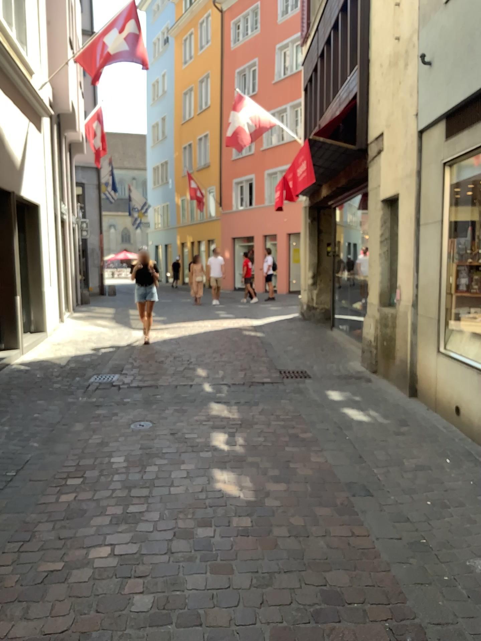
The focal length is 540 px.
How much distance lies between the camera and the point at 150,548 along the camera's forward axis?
2.60 m

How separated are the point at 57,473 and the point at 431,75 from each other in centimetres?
434

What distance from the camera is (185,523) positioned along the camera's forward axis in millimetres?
2842

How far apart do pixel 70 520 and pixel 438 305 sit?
3454 mm

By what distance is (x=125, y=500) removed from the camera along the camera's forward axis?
123 inches

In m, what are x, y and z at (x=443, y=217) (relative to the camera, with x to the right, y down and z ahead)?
(1.72, -0.86, 4.61)

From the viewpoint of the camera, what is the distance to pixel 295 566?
245 cm

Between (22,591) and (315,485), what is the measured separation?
175cm

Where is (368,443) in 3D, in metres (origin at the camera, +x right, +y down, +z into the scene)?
(0.97, 0.95, 4.14)

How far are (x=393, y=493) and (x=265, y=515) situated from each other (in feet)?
2.81

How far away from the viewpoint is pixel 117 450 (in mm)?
3961

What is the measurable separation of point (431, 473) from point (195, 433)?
1.81m

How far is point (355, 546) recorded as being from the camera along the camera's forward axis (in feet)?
8.66

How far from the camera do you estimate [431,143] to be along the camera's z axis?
4770mm

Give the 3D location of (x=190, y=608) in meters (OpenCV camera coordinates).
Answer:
(-0.20, 1.15, 2.15)

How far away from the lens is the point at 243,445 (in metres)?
4.06

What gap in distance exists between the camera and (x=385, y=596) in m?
2.26
